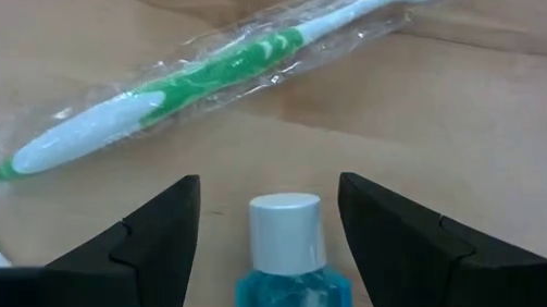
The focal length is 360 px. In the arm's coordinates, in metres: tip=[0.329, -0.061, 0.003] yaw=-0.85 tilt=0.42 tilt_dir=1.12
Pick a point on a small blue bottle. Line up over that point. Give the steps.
Small blue bottle: at (294, 293)
Going straight down, the gripper lands at: (276, 192)
Offset right in the picture: about 0.005 m
Offset up in the picture: about -0.029 m
Picture right, in the arm's axes = (cos(yaw), sin(yaw)) = (cos(-0.85), sin(-0.85)) = (0.660, -0.751)
Picture up, in the arm's axes = (-sin(yaw), cos(yaw)) = (0.751, 0.660)
Move = offset right * picture right + offset up * picture up = 0.005 * (0.660, -0.751) + (-0.029) * (0.751, 0.660) = (-0.018, -0.023) m
New position = tip + move = (0.329, -0.061) + (-0.018, -0.023) = (0.311, -0.084) m
Distance to move = sqrt((-0.018)^2 + (-0.023)^2) = 0.029 m
Already lined up (within 0.02 m)? 0.029 >= 0.02, so no
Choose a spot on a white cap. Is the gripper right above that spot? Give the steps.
White cap: at (289, 254)
Going straight down, the gripper lands at: (276, 192)
Offset right in the picture: about 0.004 m
Offset up in the picture: about -0.017 m
Picture right, in the arm's axes = (cos(yaw), sin(yaw)) = (cos(-0.85), sin(-0.85)) = (0.660, -0.751)
Picture up, in the arm's axes = (-sin(yaw), cos(yaw)) = (0.751, 0.660)
Move = offset right * picture right + offset up * picture up = 0.004 * (0.660, -0.751) + (-0.017) * (0.751, 0.660) = (-0.010, -0.014) m
New position = tip + move = (0.329, -0.061) + (-0.010, -0.014) = (0.319, -0.075) m
Distance to move = sqrt((-0.010)^2 + (-0.014)^2) = 0.017 m
Lined up (within 0.02 m)? 0.017 < 0.02, so yes
